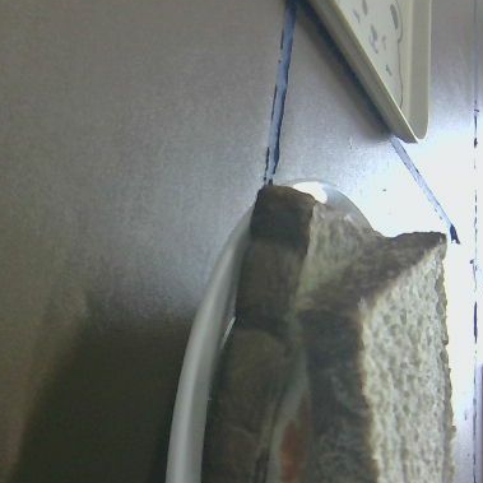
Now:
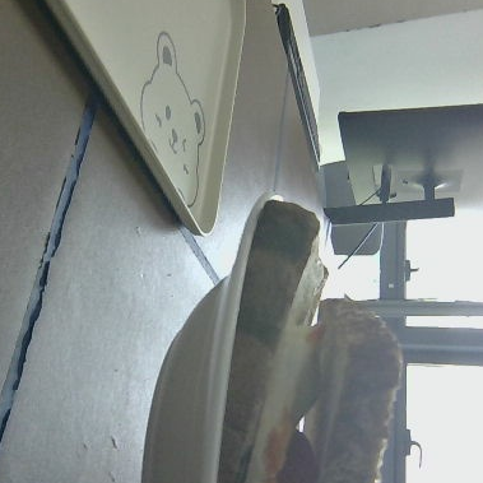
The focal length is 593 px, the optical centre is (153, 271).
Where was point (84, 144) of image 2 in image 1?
[289, 48]
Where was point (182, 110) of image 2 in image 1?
[378, 3]
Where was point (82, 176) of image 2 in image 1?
[291, 84]
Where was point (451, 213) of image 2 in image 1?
out of view
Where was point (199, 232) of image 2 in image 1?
[414, 139]
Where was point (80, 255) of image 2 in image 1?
[299, 172]
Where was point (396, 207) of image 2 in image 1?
out of view
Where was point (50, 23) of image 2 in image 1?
out of view
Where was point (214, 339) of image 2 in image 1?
moved
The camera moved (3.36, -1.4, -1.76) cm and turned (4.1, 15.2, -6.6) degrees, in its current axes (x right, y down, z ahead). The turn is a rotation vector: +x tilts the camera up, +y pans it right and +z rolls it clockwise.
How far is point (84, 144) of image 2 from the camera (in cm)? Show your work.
Same point in image 1: (289, 48)
Lens distortion: small
With the camera's turn undone = (289, 48) rotated by (-4.1, -15.2, 6.6) degrees = (149, 108)
Disparity in x = 149 - 84 = 65 px
Pixels from centre = 149 - 153 = -4 px
Depth = (focal length × move right - pixels from centre × move ahead) / disparity = (593 × 3.36 - (-4) × (-1.76)) / 65 = (1992.48 - 7.04) / 65 = 1985.44 / 65 = 30.5 cm
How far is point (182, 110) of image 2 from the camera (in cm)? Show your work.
Same point in image 1: (378, 3)
Lens distortion: small
With the camera's turn undone = (378, 3) rotated by (-4.1, -15.2, 6.6) degrees = (231, 84)
Disparity in x = 231 - 182 = 49 px
Pixels from centre = 231 - 153 = 78 px
Depth = (focal length × move right - pixels from centre × move ahead) / disparity = (593 × 3.36 - 78 × (-1.76)) / 49 = (1992.48 - (-137.28)) / 49 = 2129.76 / 49 = 43.5 cm
